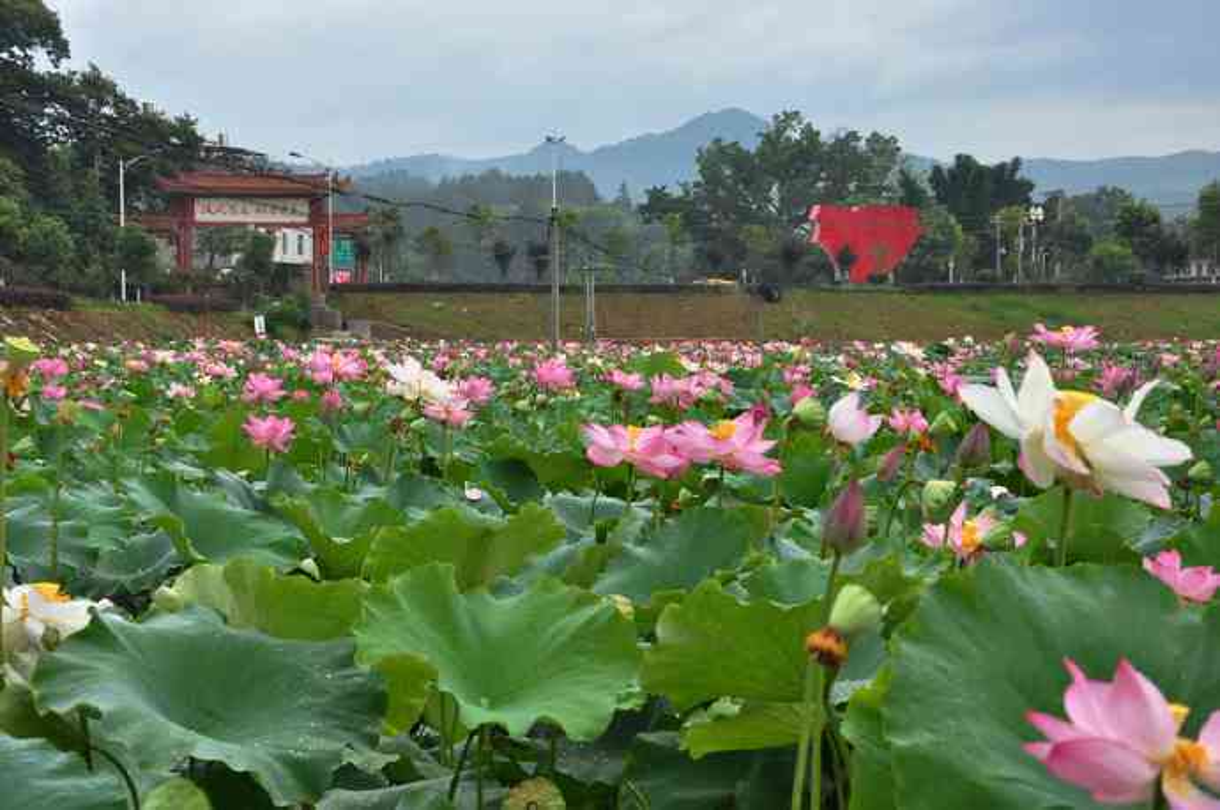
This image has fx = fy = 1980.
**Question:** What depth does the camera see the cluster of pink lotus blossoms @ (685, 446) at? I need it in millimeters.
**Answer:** 3185 millimeters

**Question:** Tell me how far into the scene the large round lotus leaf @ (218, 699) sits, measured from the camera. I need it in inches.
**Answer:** 115.4 inches

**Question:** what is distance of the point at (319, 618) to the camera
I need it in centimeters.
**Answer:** 305.1 centimeters

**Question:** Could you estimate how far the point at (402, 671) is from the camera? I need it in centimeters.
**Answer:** 293.9 centimeters

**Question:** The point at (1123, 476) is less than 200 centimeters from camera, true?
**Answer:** no

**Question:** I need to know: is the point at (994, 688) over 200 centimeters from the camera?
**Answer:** yes

